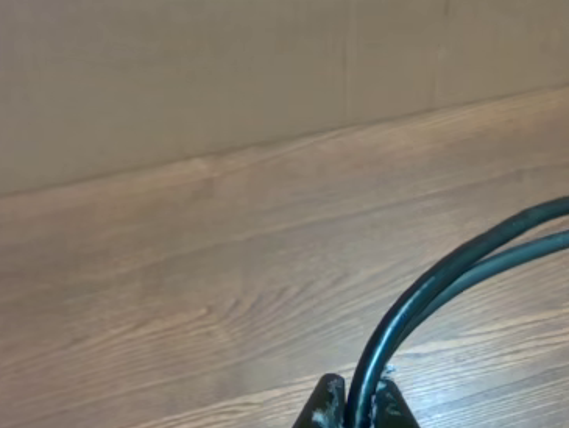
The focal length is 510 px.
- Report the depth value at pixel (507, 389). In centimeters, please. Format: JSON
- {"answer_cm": 55.0}
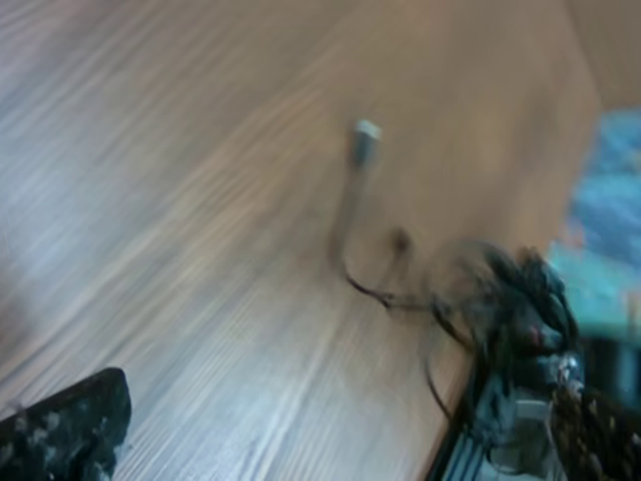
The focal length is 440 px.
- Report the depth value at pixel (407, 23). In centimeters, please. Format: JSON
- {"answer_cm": 44.5}
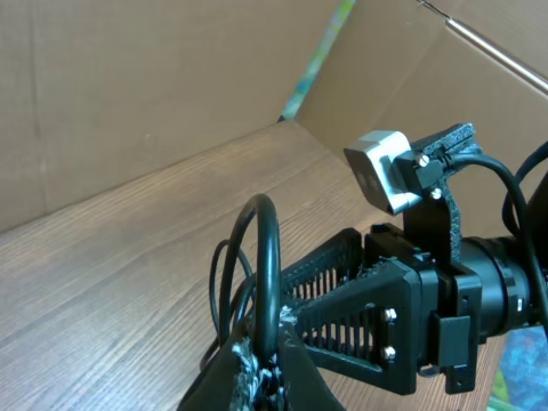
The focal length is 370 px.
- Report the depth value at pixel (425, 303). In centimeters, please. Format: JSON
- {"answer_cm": 17.7}
